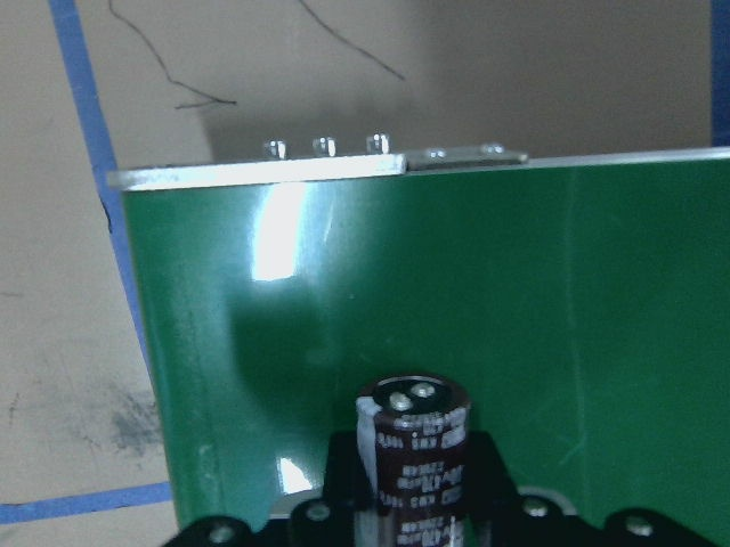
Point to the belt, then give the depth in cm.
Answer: I can't see the belt here.
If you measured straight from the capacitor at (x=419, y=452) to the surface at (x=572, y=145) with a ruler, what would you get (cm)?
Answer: 13.9 centimetres.
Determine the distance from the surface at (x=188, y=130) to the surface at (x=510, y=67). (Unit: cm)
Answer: 12.6 centimetres.
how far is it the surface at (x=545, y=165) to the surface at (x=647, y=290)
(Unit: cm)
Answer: 4.8 centimetres.
